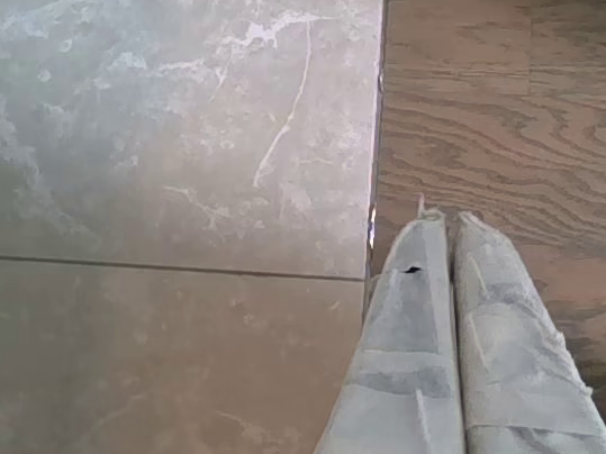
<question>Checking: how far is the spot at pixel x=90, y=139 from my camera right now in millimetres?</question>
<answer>673</answer>
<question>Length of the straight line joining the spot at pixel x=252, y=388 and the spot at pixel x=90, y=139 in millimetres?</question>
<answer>263</answer>
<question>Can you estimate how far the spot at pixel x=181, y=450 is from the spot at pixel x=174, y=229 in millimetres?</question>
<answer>190</answer>
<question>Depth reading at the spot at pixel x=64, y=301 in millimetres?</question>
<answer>655</answer>
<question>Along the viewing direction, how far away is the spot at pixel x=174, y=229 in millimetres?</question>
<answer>652</answer>
